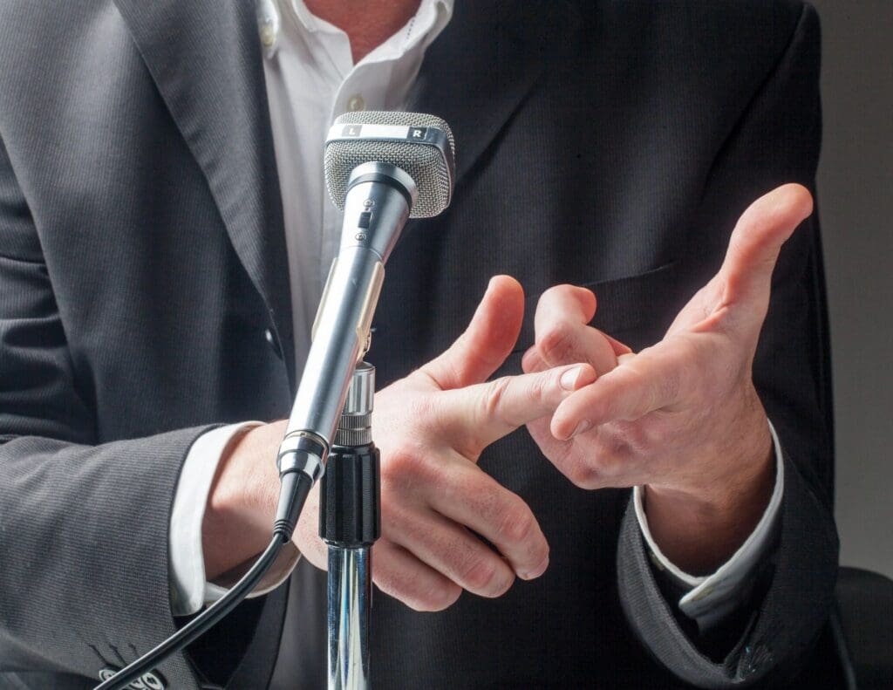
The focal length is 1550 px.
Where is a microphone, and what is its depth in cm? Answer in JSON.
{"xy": [370, 233], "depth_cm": 72.5}
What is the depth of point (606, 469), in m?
0.87
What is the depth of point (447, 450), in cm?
85.6
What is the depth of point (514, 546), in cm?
85.4
